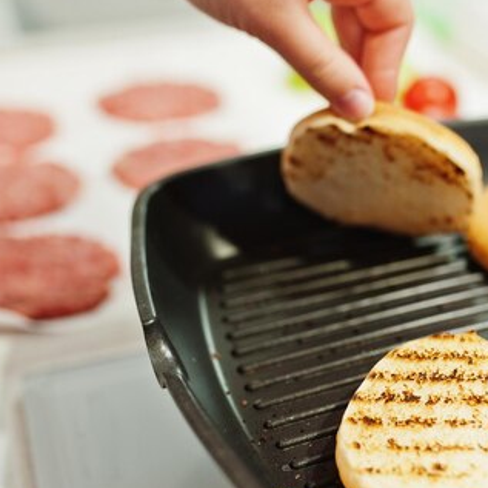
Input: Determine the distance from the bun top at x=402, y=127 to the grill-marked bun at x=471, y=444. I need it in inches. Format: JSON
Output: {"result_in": 6.7}
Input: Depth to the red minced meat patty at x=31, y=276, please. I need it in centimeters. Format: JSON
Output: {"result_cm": 69.9}
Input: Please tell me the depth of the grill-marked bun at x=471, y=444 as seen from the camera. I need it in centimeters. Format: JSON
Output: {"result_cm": 47.9}
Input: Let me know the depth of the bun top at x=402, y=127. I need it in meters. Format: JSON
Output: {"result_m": 0.584}
